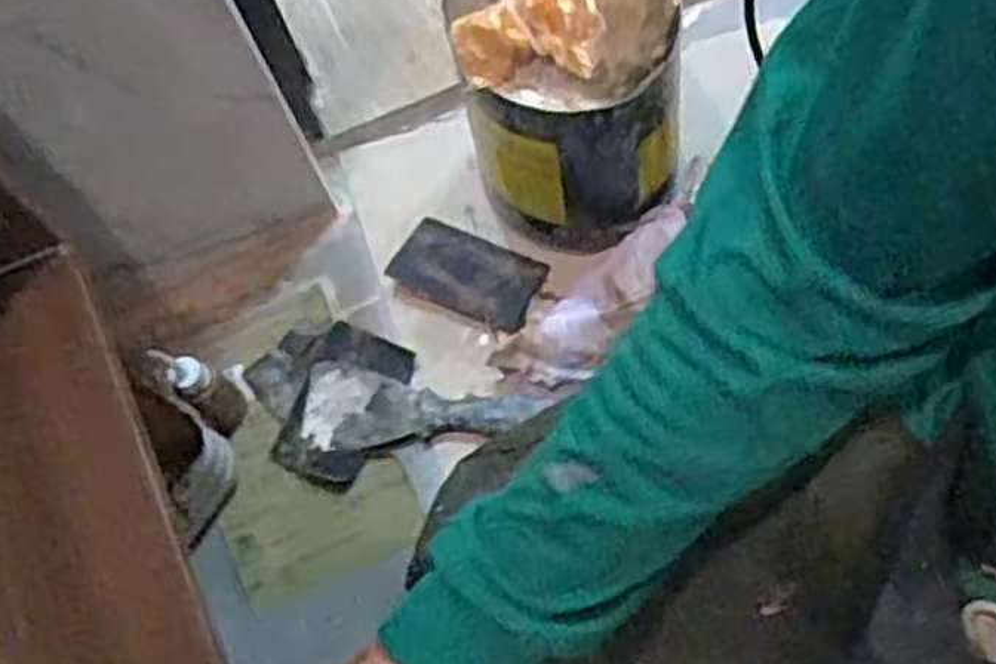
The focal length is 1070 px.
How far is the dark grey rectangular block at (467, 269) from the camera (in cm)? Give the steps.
Endpoints: (400, 247), (531, 304)
Physical span ≈ 11.6 cm
Span in pixels = √((531 - 400)² + (304 - 247)²) = 143 px
Depth = focal length · physical span / span in pixels = 1070 · 11.6 / 143 = 86.8 cm
